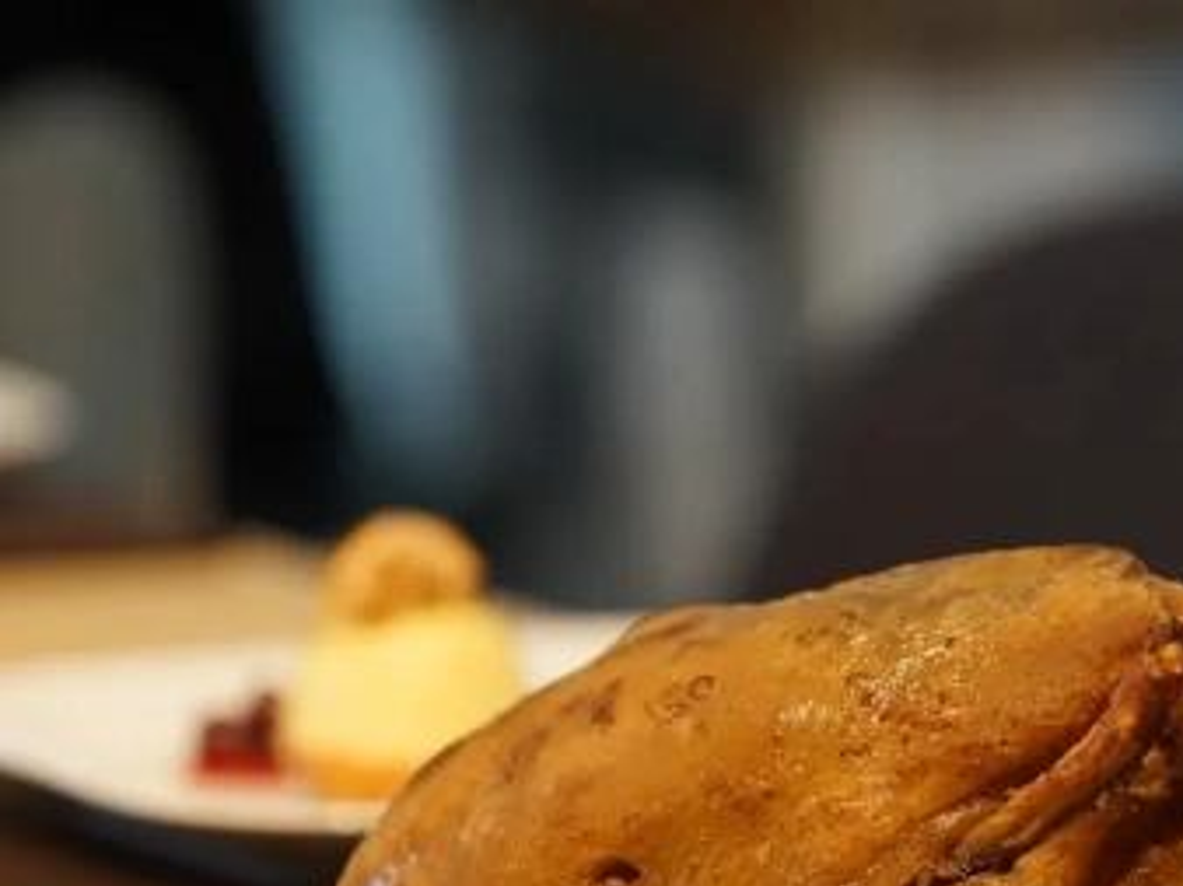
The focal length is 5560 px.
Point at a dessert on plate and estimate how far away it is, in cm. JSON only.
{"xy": [397, 660], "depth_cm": 164.5}
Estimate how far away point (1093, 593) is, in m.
1.10
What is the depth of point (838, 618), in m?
1.12
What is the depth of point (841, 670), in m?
1.11
